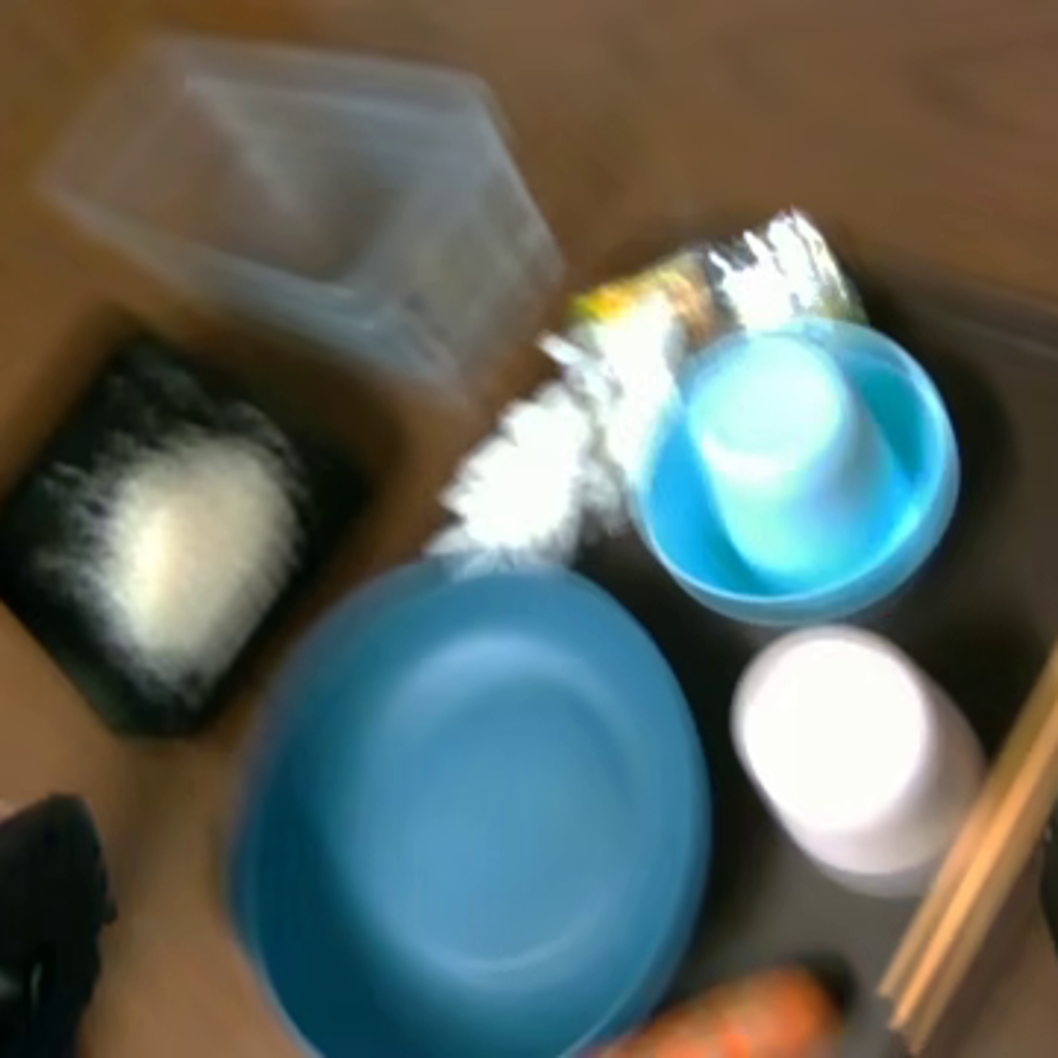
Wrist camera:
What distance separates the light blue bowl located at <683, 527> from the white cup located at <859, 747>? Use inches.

Somewhere around 5.0in.

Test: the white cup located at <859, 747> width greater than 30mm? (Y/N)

Y

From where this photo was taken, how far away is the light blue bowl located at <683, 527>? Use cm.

Depth: 37.3cm.

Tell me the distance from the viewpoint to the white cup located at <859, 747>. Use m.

About 0.268m.

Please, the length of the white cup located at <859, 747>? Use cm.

8.6cm.

